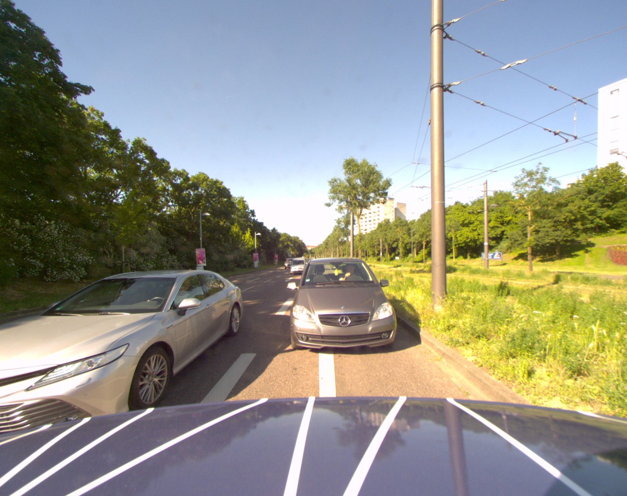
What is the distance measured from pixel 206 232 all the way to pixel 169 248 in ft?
13.1

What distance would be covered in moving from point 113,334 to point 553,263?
44.6 meters

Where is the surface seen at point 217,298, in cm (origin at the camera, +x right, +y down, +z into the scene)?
(-186, 97, 511)

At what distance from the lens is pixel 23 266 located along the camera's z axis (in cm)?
1316

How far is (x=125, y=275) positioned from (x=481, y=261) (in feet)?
164

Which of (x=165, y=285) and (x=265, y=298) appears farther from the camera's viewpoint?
(x=265, y=298)

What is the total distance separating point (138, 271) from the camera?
19792 millimetres

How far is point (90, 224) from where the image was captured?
19.4 meters

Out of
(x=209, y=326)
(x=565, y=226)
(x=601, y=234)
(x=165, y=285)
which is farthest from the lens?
(x=601, y=234)

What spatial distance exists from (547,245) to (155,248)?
1686 inches

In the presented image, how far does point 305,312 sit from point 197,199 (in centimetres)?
2612

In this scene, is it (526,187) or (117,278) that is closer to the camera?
(117,278)

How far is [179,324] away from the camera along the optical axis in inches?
137

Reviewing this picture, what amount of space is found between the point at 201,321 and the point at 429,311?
16.5 feet

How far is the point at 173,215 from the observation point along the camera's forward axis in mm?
33082

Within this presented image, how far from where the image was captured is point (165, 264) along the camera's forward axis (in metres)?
23.4

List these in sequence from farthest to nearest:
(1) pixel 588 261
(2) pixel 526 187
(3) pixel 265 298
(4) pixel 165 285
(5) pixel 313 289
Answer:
(1) pixel 588 261, (2) pixel 526 187, (3) pixel 265 298, (5) pixel 313 289, (4) pixel 165 285

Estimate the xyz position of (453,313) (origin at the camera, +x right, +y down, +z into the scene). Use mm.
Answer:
(3041, 1425, 5785)

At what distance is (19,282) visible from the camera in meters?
13.0

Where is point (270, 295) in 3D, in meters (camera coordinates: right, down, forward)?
(-2.13, 2.33, 13.07)

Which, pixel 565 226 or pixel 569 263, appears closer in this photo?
pixel 569 263

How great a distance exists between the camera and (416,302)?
6.97 meters

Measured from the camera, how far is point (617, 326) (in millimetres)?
4642
